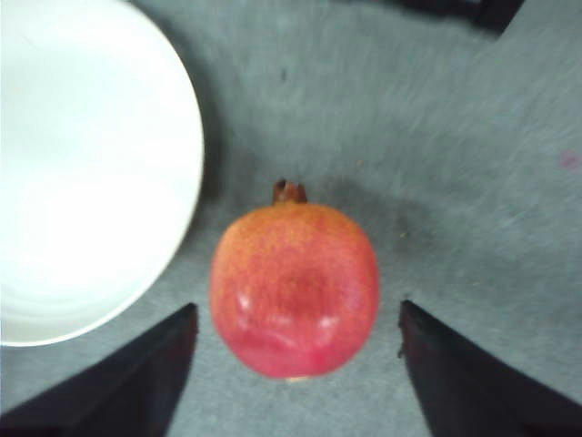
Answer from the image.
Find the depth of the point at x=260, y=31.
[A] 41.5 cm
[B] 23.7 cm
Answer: [B] 23.7 cm
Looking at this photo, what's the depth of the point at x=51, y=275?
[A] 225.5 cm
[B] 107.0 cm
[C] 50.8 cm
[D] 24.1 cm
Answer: [D] 24.1 cm
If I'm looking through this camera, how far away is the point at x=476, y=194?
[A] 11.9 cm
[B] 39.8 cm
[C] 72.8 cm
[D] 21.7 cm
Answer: [D] 21.7 cm
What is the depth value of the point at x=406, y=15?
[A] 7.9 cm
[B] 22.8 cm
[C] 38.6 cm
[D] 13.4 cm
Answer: [B] 22.8 cm
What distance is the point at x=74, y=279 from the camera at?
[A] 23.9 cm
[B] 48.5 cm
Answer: [A] 23.9 cm
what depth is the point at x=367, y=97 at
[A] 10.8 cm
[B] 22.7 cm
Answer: [B] 22.7 cm
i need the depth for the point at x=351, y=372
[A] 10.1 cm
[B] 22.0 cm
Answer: [B] 22.0 cm
